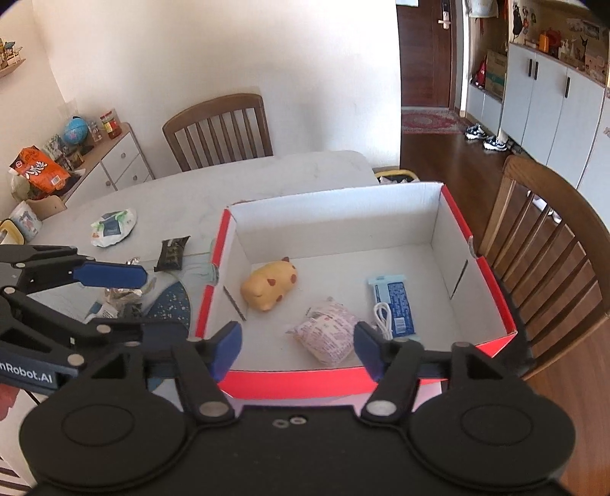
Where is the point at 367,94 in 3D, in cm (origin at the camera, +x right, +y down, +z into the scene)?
(27.1, -76.1, 110.5)

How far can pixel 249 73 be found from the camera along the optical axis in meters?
1.00

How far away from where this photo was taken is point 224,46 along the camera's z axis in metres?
0.90

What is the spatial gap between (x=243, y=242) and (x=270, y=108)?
102.2 centimetres

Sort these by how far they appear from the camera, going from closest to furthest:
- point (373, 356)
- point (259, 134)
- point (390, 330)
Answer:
point (373, 356), point (390, 330), point (259, 134)

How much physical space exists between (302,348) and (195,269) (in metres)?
0.22

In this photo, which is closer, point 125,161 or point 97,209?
point 97,209

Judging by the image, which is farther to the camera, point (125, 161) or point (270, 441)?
point (125, 161)

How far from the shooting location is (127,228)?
0.52 m

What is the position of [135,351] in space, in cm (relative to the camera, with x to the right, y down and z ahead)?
(-5.5, 2.9, 7.6)

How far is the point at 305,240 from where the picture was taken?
0.39 m

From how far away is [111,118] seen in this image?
1060 mm

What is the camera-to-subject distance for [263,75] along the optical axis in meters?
1.02

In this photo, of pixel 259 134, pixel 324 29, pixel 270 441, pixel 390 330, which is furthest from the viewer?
pixel 259 134

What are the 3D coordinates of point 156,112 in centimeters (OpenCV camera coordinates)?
(-73.7, -73.2, 110.3)

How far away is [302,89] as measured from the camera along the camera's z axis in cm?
108.4

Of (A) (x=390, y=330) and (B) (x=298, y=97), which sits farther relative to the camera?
(B) (x=298, y=97)

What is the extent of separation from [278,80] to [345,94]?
302 mm

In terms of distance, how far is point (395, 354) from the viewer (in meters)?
0.09

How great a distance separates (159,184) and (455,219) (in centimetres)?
67.0

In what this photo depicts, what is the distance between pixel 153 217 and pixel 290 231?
36.6cm

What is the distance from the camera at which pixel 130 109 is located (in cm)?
106.9

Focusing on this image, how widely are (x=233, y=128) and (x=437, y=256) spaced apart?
115.5 centimetres
